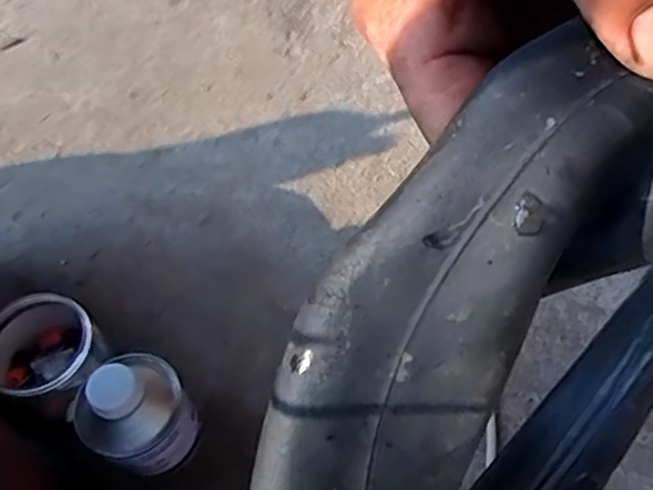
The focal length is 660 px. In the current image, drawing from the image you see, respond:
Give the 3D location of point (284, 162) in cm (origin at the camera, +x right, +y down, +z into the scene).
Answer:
(-3.8, -7.6, 60.8)

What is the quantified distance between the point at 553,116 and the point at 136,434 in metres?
0.37

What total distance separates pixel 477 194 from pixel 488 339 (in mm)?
32

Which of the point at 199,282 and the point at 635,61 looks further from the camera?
the point at 199,282

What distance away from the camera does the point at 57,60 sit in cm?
68.2

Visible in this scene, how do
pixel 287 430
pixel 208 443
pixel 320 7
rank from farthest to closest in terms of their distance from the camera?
pixel 320 7 → pixel 208 443 → pixel 287 430

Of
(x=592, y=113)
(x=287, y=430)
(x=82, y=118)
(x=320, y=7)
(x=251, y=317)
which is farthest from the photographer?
(x=320, y=7)

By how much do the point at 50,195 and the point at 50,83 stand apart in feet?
0.45

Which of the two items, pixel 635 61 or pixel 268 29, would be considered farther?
pixel 268 29

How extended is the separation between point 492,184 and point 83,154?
558 millimetres

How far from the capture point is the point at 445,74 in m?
0.15

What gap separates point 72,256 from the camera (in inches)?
22.46

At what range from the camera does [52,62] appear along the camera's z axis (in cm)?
67.9

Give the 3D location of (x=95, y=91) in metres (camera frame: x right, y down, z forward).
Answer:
(-0.225, -0.151, 0.659)

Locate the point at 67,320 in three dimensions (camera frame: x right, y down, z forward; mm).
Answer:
(-200, 58, 525)

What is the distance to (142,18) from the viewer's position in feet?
2.31

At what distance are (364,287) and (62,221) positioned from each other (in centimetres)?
50.2

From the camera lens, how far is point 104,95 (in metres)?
0.66

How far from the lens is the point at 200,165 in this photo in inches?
24.18

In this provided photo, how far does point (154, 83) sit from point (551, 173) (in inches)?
23.41

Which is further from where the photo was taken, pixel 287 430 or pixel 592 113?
pixel 287 430

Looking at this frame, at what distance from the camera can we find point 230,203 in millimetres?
590

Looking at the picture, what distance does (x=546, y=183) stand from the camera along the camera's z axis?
0.414ft
